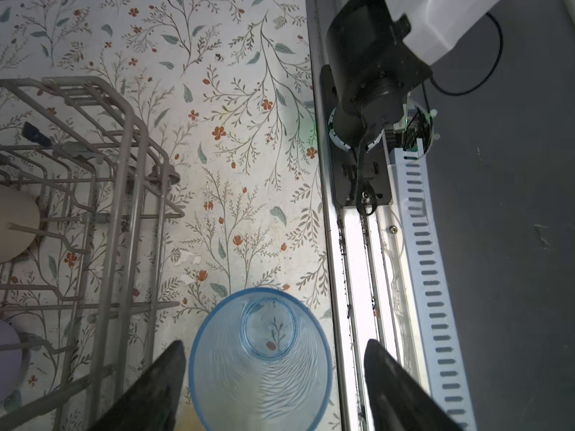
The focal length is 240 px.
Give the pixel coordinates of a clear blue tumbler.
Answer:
(261, 358)

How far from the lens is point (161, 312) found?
27.1 cm

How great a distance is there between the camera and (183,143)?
1.060 feet

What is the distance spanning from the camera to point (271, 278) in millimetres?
286

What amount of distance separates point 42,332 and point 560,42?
777mm

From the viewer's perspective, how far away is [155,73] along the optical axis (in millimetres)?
349

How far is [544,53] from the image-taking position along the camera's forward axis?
0.37 m

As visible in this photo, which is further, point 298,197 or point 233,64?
point 233,64

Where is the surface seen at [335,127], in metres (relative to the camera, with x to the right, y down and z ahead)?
(0.058, -0.103, 0.307)

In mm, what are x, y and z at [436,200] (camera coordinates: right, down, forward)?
(186, -18, 316)

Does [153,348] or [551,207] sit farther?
[551,207]

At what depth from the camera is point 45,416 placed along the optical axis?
0.24 meters

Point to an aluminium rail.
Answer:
[358,261]

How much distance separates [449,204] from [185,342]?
35.2cm

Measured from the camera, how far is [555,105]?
13.81 inches

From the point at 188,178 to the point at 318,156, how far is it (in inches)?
6.93

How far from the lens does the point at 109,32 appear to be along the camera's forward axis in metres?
0.36

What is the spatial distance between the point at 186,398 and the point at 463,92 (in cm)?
50.3

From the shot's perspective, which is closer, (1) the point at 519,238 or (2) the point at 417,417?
(2) the point at 417,417
